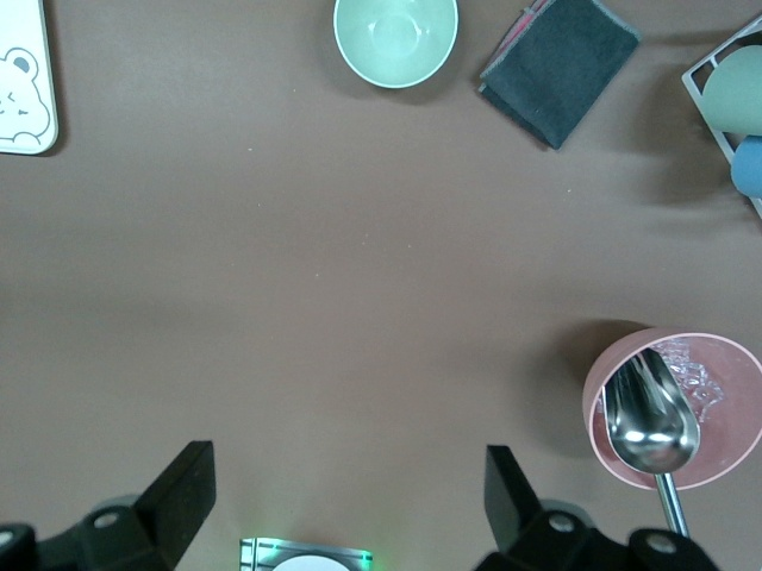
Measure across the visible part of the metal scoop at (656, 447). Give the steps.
True size ≈ 8.9 cm
Opposite edges: (627, 464), (698, 424)
Apparent size = √((698 - 627)² + (464 - 424)²) = 81 px
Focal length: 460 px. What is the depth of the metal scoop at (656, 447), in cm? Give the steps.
Depth = focal length · true size / apparent size = 460 · 8.9 / 81 = 50.5 cm
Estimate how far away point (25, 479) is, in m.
0.656
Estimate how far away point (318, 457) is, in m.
0.638
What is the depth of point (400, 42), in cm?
48.7
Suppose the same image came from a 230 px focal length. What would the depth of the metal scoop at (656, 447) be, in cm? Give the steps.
Depth = focal length · true size / apparent size = 230 · 8.9 / 81 = 25.3 cm
